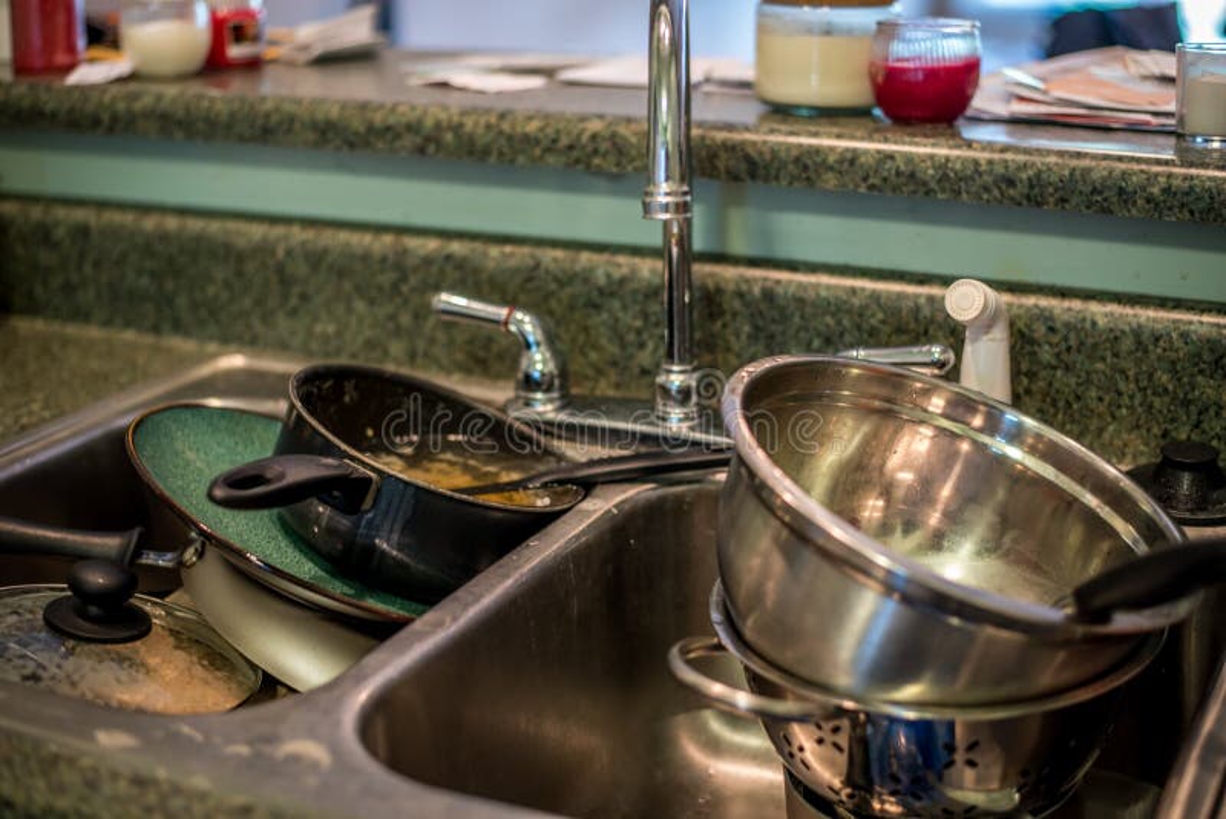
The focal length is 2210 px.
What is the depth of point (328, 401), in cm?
160.1
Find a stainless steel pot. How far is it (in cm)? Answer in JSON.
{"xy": [921, 536], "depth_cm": 141.9}
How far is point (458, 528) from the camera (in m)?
1.458
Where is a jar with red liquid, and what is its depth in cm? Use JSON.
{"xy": [924, 68], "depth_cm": 163.1}
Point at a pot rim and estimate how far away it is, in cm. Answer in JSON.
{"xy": [904, 566], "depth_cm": 119.3}
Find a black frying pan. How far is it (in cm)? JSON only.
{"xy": [385, 490], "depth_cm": 144.0}
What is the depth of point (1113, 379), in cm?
158.9
